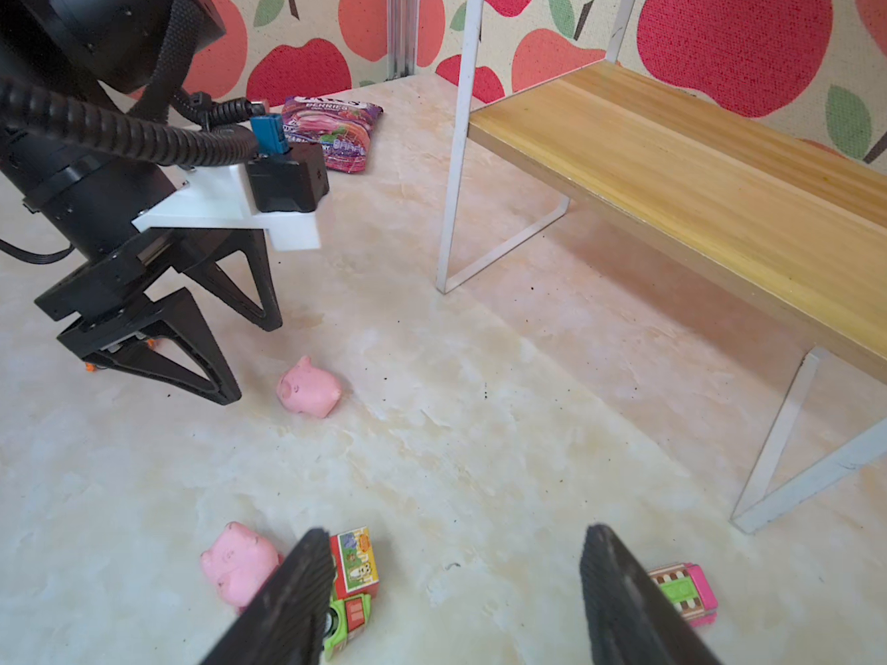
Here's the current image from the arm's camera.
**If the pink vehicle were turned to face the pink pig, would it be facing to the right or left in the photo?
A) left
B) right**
A) left

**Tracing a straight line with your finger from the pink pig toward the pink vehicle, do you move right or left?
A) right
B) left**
A) right

